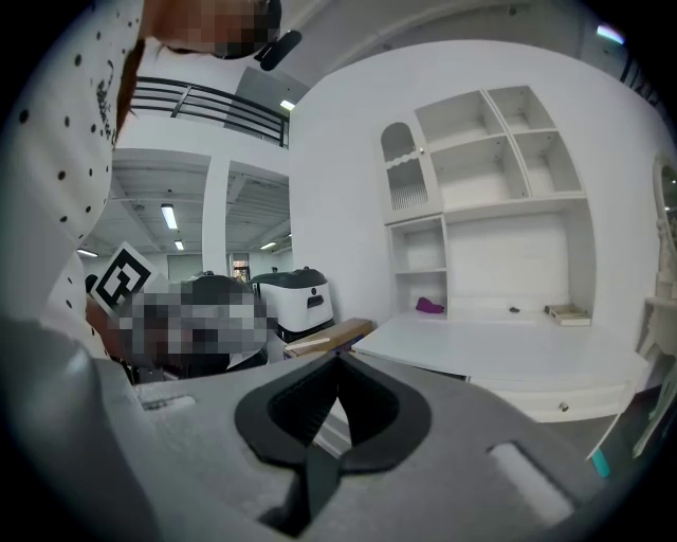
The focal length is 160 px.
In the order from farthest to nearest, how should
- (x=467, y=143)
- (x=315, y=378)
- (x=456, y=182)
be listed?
(x=456, y=182), (x=467, y=143), (x=315, y=378)

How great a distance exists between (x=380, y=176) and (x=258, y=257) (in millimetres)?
6096

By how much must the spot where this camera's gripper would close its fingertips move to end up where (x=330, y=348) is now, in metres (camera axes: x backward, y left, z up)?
(-0.701, 0.044, -0.359)

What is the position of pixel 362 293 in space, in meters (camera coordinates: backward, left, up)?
(-1.238, -0.174, -0.172)

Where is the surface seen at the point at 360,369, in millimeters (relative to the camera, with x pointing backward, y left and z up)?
(-76, -11, -51)

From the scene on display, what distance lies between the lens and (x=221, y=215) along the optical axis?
1.34m

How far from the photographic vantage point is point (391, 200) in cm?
76.9

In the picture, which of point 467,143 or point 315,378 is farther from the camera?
point 467,143

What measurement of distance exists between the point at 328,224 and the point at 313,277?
1.853 ft

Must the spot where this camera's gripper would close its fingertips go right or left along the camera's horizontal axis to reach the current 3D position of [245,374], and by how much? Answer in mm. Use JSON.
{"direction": "left", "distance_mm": 40}

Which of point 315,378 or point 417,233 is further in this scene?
point 417,233

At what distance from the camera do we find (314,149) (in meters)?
1.53

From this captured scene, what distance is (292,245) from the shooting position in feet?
6.27

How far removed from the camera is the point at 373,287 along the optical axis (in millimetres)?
1163

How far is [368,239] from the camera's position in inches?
45.84

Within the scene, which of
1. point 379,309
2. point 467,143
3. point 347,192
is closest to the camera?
point 467,143

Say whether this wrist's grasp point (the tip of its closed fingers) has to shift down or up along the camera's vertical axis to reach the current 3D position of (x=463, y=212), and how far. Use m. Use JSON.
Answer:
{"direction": "up", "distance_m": 0.323}

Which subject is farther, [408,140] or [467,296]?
[467,296]

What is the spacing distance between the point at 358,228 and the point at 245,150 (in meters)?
1.69

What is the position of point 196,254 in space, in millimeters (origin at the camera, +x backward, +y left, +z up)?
(-4552, 5109, 613)

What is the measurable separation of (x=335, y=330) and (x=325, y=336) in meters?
0.10

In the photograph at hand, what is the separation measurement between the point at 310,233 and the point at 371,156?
0.94 metres

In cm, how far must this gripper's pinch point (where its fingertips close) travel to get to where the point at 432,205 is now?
76.6

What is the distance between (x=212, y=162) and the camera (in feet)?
3.99

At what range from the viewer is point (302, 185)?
5.615 feet

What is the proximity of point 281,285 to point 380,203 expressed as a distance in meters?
0.88

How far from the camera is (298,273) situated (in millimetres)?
1094
